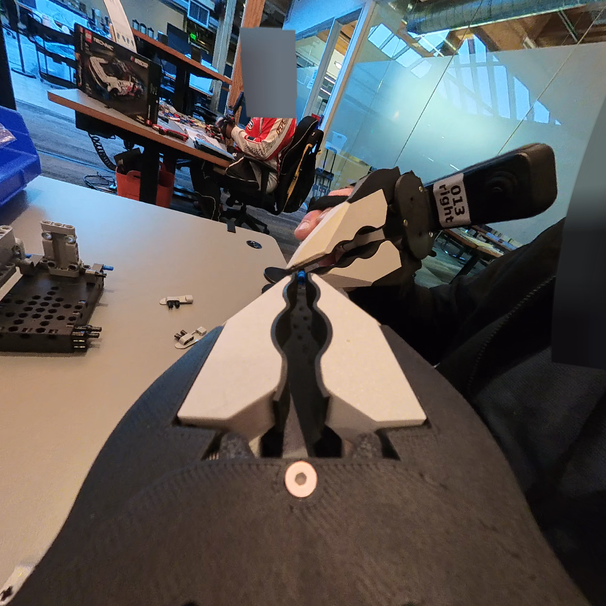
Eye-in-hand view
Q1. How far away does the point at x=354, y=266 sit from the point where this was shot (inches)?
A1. 6.9 inches

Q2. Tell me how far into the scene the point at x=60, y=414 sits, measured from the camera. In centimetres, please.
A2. 19.2 centimetres

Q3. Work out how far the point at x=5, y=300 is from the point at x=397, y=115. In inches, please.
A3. 124.2 inches

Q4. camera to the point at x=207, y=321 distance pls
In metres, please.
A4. 0.328 metres

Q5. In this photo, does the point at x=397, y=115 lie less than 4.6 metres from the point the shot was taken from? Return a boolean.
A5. True

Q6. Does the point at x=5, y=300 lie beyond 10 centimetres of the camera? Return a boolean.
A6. True

